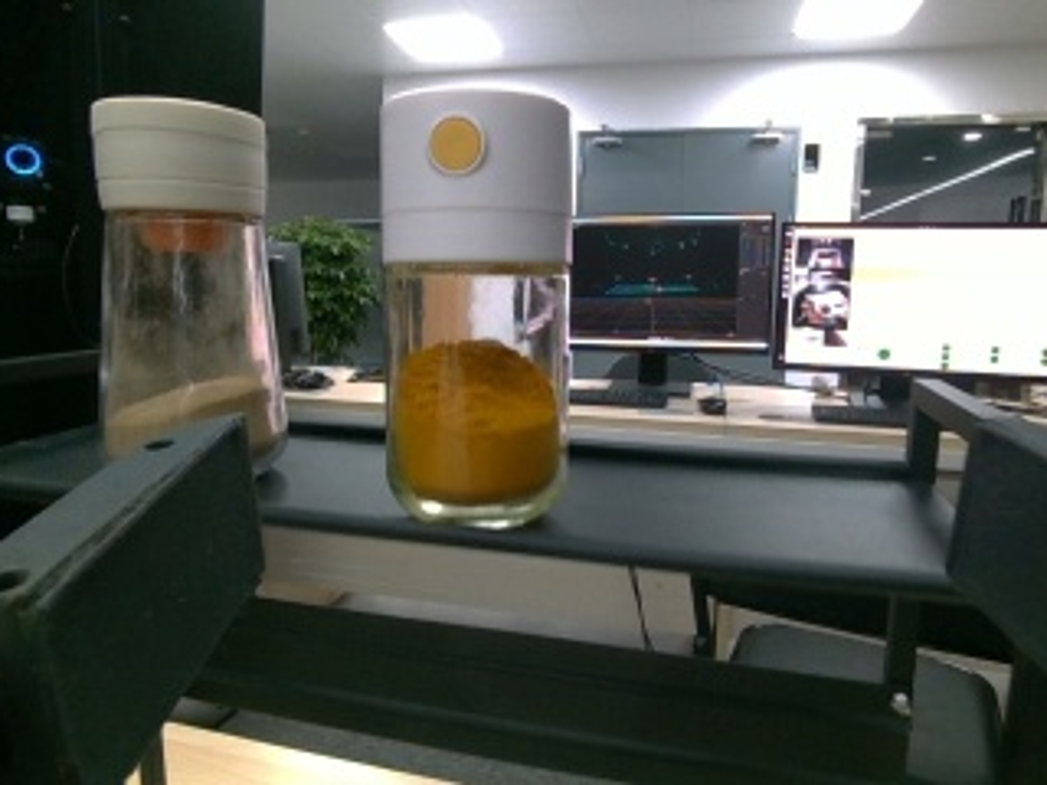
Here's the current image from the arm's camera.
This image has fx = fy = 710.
The span of the white cap seen at (479, 204) from edge to edge is 6.0 cm.
Relative to the camera, the white cap seen at (479, 204) sits at a depth of 21.4 cm.
